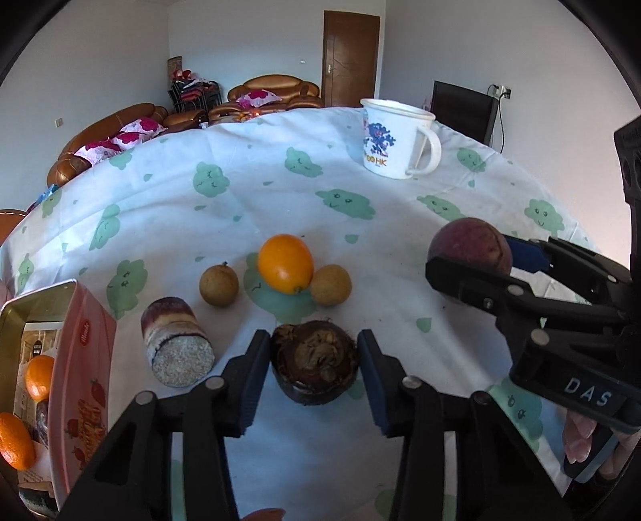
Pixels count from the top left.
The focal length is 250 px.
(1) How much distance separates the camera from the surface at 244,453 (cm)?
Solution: 9.3
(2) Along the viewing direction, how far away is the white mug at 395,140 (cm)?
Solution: 25.1
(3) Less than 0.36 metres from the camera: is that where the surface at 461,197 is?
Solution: yes
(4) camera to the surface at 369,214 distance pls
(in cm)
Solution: 22.5
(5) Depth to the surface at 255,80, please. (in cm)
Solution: 268.4
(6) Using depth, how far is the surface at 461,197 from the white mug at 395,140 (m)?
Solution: 0.115
